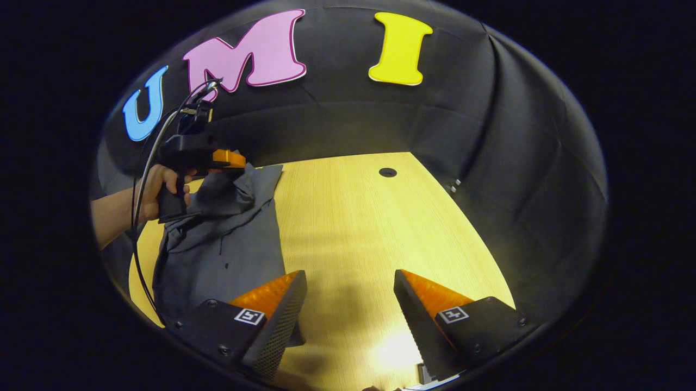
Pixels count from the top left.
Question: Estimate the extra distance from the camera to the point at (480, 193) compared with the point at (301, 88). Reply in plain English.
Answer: The additional distance from the camera to the point at (480, 193), beyond the point at (301, 88), is 21.3 cm.

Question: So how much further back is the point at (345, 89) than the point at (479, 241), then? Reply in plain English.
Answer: Relative to the camera, the point at (345, 89) is deeper than the point at (479, 241) by 7.7 cm.

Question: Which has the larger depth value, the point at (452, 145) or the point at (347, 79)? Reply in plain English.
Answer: Of the point at (452, 145) and the point at (347, 79), the camera is farther from the point at (452, 145).

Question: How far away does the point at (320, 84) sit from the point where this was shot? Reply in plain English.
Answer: The depth of the point at (320, 84) is 36.0 cm.

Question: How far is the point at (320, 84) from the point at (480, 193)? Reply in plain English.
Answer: The real-world distance between the point at (320, 84) and the point at (480, 193) is approximately 72.4 cm.

